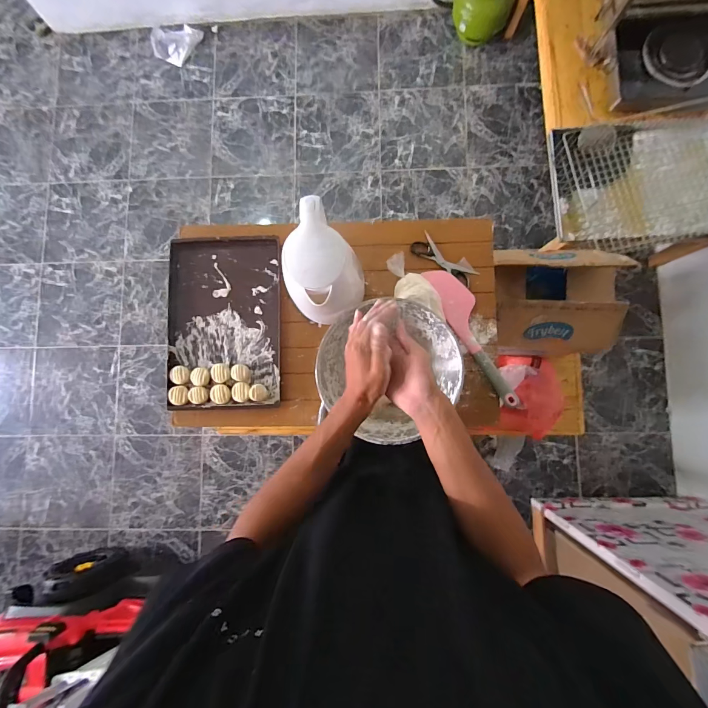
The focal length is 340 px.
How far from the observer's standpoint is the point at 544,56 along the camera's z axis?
122.9cm

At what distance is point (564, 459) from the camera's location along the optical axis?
1.41m

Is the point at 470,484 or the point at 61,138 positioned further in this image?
the point at 61,138

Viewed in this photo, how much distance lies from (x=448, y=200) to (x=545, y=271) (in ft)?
2.46

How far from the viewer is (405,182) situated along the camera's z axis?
1523 mm

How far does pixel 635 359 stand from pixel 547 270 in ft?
2.75

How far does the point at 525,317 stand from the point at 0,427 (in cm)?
211.7

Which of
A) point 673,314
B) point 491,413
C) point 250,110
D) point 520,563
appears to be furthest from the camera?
point 250,110

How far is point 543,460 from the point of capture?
141.9 cm

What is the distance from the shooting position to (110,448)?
1.47 metres

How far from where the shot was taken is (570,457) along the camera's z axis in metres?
1.41

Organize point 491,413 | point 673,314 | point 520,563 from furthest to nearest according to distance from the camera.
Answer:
point 673,314
point 491,413
point 520,563

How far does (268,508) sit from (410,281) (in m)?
0.49

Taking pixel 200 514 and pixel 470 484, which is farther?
pixel 200 514

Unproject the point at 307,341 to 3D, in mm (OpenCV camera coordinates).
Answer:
(-100, -27, 744)

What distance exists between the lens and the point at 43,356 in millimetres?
1523

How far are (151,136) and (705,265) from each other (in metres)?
2.31

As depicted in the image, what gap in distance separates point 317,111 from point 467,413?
1.54 metres

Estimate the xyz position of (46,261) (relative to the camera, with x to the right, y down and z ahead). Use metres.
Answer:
(-1.382, -0.416, 1.550)

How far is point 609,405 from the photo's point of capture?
1413 mm

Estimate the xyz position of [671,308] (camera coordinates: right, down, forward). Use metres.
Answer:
(1.275, -0.184, 1.381)

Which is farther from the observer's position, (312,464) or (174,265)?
(174,265)

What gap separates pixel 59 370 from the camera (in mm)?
1519
